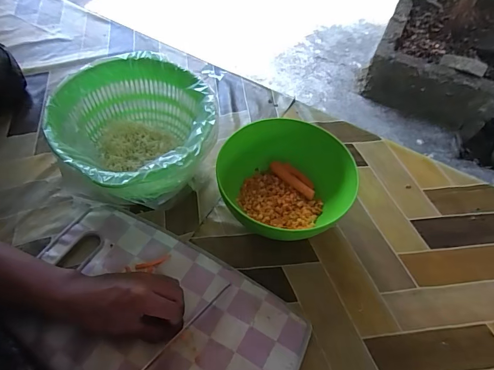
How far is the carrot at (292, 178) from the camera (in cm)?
54.6
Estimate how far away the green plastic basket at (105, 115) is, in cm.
53.1
